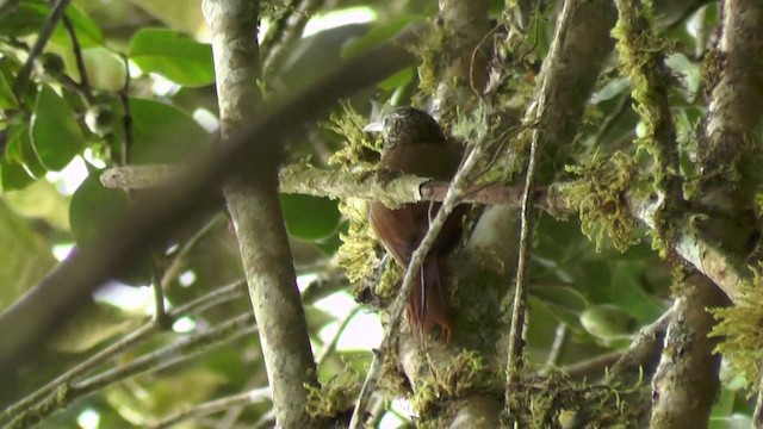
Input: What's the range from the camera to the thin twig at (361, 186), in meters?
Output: The thin twig at (361, 186) has a depth from the camera of 1.07 meters.
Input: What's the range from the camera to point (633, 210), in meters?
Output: Point (633, 210) has a depth from the camera of 0.95 meters.
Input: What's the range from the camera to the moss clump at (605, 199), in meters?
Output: The moss clump at (605, 199) has a depth from the camera of 0.95 meters.
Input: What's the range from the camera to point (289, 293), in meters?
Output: Point (289, 293) has a depth from the camera of 1.07 meters.
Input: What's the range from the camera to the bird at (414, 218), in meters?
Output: The bird at (414, 218) has a depth from the camera of 1.10 meters.
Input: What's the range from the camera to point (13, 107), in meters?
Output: Point (13, 107) has a depth from the camera of 1.36 meters.
